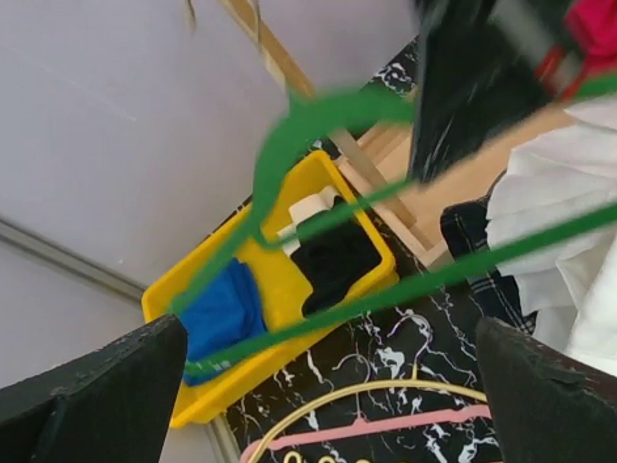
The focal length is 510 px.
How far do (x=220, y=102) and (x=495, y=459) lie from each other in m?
0.589

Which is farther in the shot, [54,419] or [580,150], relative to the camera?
[580,150]

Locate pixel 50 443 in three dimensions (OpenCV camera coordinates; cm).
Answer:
(-4.0, 3.3, 7.9)

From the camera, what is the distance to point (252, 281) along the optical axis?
0.766m

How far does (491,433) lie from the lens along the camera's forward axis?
49.0cm

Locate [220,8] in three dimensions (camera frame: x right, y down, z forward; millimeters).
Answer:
(-112, -286, 687)

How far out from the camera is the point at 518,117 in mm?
229

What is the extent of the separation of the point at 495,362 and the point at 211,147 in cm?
71.7

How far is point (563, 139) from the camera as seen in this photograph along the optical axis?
1.506ft

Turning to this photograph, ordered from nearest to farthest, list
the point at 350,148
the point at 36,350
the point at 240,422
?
1. the point at 350,148
2. the point at 36,350
3. the point at 240,422

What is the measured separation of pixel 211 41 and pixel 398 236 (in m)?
0.364

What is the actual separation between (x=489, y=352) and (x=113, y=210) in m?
0.740

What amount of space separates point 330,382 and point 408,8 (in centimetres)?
58.1

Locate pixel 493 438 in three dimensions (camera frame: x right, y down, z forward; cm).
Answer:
(18.6, 20.8, 48.7)

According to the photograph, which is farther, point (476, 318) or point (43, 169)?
point (43, 169)

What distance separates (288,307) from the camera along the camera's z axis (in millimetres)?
714

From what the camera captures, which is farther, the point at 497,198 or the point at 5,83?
the point at 5,83

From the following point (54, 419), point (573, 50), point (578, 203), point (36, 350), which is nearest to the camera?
point (54, 419)

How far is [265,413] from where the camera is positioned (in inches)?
25.81

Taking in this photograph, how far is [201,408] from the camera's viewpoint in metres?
0.651

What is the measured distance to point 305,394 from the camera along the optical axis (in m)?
0.635

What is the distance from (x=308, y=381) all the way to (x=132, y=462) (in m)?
0.551

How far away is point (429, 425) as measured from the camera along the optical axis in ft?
1.736
